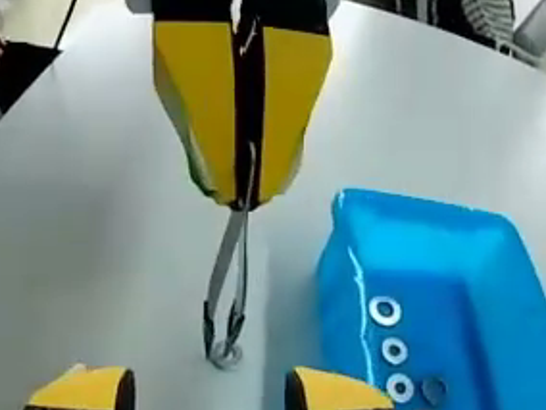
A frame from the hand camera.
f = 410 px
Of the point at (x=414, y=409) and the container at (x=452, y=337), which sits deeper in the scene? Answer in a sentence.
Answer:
For the point at (x=414, y=409) versus the container at (x=452, y=337), the deeper object is the container at (x=452, y=337).
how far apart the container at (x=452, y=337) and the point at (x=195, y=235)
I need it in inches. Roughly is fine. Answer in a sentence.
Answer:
A straight line from the container at (x=452, y=337) to the point at (x=195, y=235) would be 6 in long.
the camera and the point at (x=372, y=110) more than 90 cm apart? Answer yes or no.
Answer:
No
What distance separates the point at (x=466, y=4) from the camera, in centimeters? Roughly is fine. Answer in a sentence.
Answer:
Measured from the camera, the point at (x=466, y=4) is 188 cm away.
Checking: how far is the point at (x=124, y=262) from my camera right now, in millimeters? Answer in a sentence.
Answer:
The distance from the camera to the point at (x=124, y=262) is 203 mm.
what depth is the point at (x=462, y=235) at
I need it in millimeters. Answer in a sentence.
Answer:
The point at (x=462, y=235) is at a depth of 223 mm.
